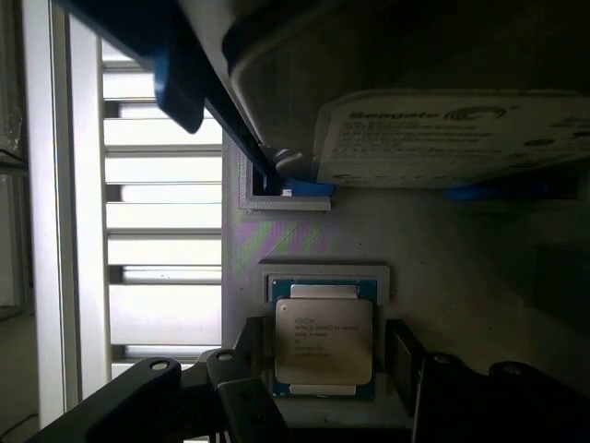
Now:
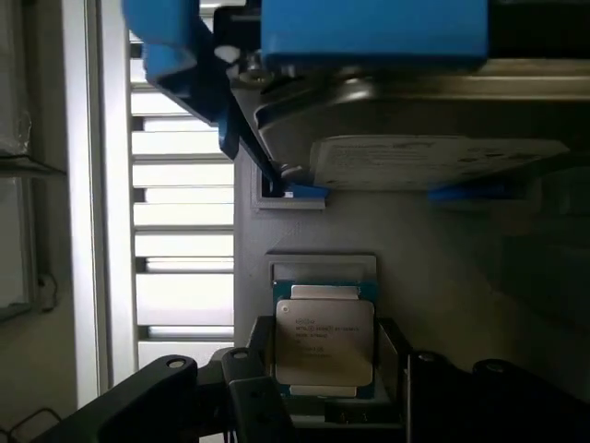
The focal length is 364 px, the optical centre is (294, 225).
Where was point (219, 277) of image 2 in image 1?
[205, 288]
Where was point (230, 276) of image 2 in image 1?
[218, 287]
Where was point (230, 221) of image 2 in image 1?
[218, 225]
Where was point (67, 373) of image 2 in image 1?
hidden
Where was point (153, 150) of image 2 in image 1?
[129, 141]
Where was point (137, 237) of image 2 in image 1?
[111, 242]
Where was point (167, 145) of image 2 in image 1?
[145, 134]
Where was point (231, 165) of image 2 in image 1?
[219, 158]
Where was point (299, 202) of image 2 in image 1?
[298, 202]
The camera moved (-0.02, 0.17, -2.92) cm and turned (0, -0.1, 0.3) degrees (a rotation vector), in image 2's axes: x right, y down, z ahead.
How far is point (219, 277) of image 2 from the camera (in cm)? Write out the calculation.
In image 1: (205, 288)
Lens distortion: small
Without the rotation = (205, 288) rotated by (0, 0.1, -0.3) degrees = (206, 288)
Parallax in x = 206 − 219 = -13 px
Pixels from centre = 206 − 294 = -88 px
Depth = (focal length × move right − pixels from centre × move ahead) / parallax = (364 × (-0.02) − (-88) × (-2.92)) / (-13) = (-7.28 − 256.96) / (-13) = -264.24 / (-13) = 20.3 cm
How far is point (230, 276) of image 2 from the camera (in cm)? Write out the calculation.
In image 1: (218, 287)
Lens distortion: small
Without the rotation = (218, 287) rotated by (0, 0.1, -0.3) degrees = (219, 287)
Parallax in x = 219 − 230 = -11 px
Pixels from centre = 219 − 294 = -75 px
Depth = (focal length × move right − pixels from centre × move ahead) / parallax = (364 × (-0.02) − (-75) × (-2.92)) / (-11) = (-7.28 − 219) / (-11) = -226.28 / (-11) = 20.6 cm
